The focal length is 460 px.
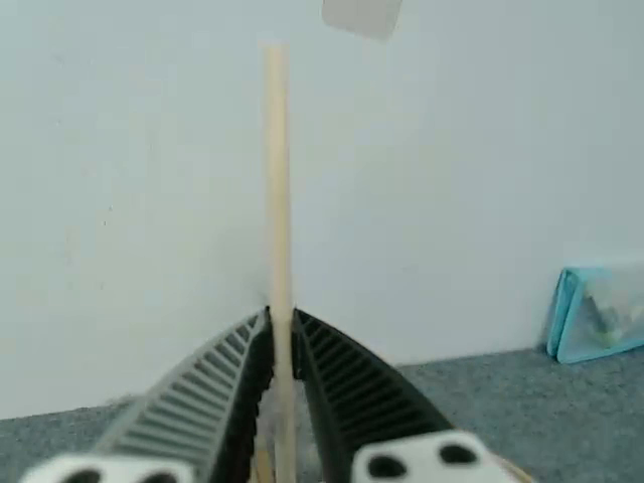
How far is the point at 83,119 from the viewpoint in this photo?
286 millimetres

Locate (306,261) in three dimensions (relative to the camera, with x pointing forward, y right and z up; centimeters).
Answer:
(39.6, -0.6, -2.0)

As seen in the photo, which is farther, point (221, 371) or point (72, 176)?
point (72, 176)

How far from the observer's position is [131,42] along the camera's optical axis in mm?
267

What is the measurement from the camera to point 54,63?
26.3 centimetres

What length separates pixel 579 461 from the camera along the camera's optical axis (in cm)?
39.1

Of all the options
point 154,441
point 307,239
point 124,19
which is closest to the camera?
point 154,441

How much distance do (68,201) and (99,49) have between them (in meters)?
0.11

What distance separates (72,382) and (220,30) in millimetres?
309

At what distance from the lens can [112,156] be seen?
12.05 inches

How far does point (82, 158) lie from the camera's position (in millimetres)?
302

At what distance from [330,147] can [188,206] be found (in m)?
0.12

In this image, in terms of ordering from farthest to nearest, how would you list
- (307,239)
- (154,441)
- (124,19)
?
(307,239), (124,19), (154,441)

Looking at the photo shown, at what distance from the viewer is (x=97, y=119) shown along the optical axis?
0.29 metres

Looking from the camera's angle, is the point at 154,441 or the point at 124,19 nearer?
the point at 154,441

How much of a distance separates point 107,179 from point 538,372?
17.21 inches

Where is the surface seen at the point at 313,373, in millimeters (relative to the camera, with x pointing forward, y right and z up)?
(97, 0, -29)

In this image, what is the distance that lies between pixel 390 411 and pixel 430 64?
294 millimetres

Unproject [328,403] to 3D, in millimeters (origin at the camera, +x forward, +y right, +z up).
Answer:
(87, 3, -31)

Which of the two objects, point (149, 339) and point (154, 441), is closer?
point (154, 441)

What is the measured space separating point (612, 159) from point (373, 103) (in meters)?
0.25

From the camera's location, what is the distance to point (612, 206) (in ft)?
1.48

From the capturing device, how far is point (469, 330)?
49.2 cm
